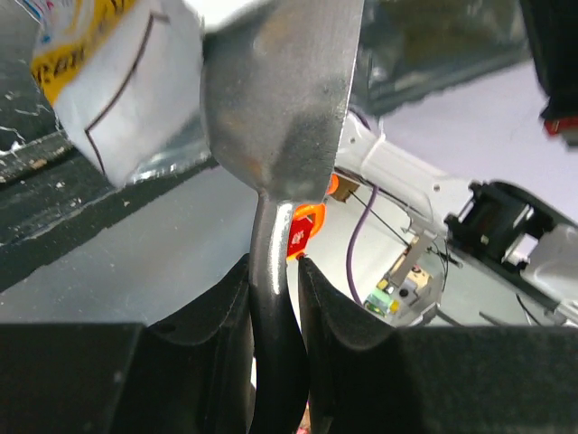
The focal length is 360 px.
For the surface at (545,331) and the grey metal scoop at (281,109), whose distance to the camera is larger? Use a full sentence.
Checking the surface at (545,331) against the grey metal scoop at (281,109), the farther from the camera turns out to be the grey metal scoop at (281,109).
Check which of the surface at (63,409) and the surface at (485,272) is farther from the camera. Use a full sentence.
Looking at the surface at (63,409) and the surface at (485,272), the one further back is the surface at (485,272).
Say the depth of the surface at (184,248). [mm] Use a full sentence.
The surface at (184,248) lies at roughly 636 mm from the camera.
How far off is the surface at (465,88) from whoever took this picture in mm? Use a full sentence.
In this image, the depth of the surface at (465,88) is roughly 621 mm.
